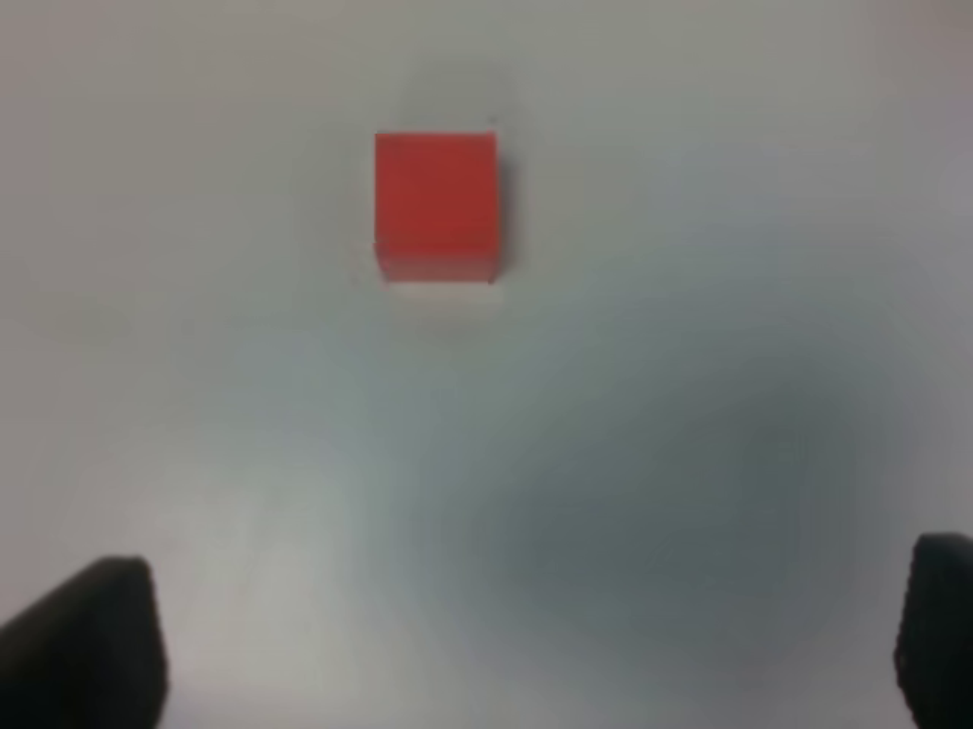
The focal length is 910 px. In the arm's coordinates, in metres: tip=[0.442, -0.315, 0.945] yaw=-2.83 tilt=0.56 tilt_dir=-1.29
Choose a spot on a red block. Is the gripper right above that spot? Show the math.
Red block: at (437, 207)
Spot straight below the gripper: (488, 555)
Error right in the image ≈ -0.014 m
Error up in the image ≈ 0.102 m
Image right, in the arm's axes = (cos(yaw), sin(yaw)) = (cos(-2.83), sin(-2.83)) = (-0.952, -0.307)
Image up, in the arm's axes = (-sin(yaw), cos(yaw)) = (0.307, -0.952)
Move = error right · image right + error up · image up = -0.014 · (-0.952, -0.307) + 0.102 · (0.307, -0.952) = (0.045, -0.093) m
Target = tip + move = (0.442, -0.315) + (0.045, -0.093) = (0.487, -0.408) m
Distance to move = √(0.045² + (-0.093)²) = 0.103 m
Lined up (within 0.02 m)? 0.103 ≥ 0.02, so no
